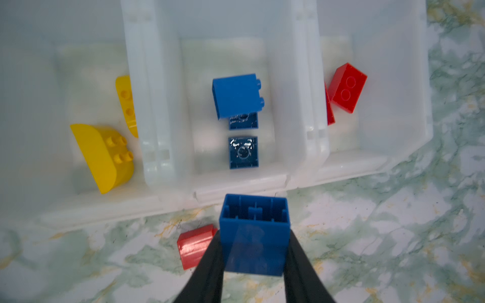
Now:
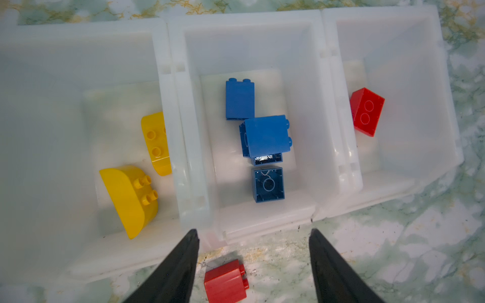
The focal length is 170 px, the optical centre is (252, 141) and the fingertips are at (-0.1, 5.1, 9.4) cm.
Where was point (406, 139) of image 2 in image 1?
[383, 117]
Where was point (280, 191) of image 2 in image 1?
[254, 159]
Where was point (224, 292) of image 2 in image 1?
[195, 252]
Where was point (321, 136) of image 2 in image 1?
[293, 102]
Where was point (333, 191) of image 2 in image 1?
[301, 158]
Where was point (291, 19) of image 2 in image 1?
out of view
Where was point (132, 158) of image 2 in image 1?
[108, 119]
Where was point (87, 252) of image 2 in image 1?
[59, 204]
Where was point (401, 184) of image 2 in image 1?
[374, 160]
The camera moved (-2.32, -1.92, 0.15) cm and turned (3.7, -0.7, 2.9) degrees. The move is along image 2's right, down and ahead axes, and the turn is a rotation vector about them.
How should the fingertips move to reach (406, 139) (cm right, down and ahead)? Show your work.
Match in image 1: (383, 117)
Lens distortion: small
Without the rotation = (383, 117) rotated by (-3.7, 0.7, -2.9) degrees = (384, 121)
Parallax in x = 384 − 406 = -22 px
Pixels from centre = 384 − 252 = 132 px
Depth = (focal length × move right − pixels from centre × move ahead) ÷ parallax = (170 × (-2.32) − 132 × 0.15) ÷ (-22) = (-394.4 − 19.8) ÷ (-22) = -414.2 ÷ (-22) = 18.8 cm
Right of the camera = (x − centre x) × depth ÷ focal length = (406 − 252) × 18.8 ÷ 170 = 17.0 cm
Down from the camera = (y − centre y) × depth ÷ focal length = (139 − 141) × 18.8 ÷ 170 = -0.2 cm
From the fingertips = (right, down, depth) − fingertips = (17.0, -0.2, 18.8) − (-0.1, 5.1, 9.4) = (17.1, -5.3, 9.4) cm
Between the fingers? no
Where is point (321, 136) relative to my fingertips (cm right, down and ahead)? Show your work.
Match in image 1: (293, 102)
Lens distortion: small
Without the rotation = (293, 102) rotated by (-3.7, 0.7, -2.9) degrees = (293, 111)
Parallax in x = 293 − 321 = -28 px
Pixels from centre = 293 − 252 = 41 px
Depth = (focal length × move right − pixels from centre × move ahead) ÷ parallax = (170 × (-2.32) − 41 × 0.15) ÷ (-28) = (-394.4 − 6.15) ÷ (-28) = -400.55 ÷ (-28) = 14.3 cm
Right of the camera = (x − centre x) × depth ÷ focal length = (321 − 252) × 14.3 ÷ 170 = 5.8 cm
Down from the camera = (y − centre y) × depth ÷ focal length = (136 − 141) × 14.3 ÷ 170 = -0.4 cm
From the fingertips = (right, down, depth) − fingertips = (5.8, -0.4, 14.3) − (-0.1, 5.1, 9.4) = (5.9, -5.5, 4.9) cm
Between the fingers? no
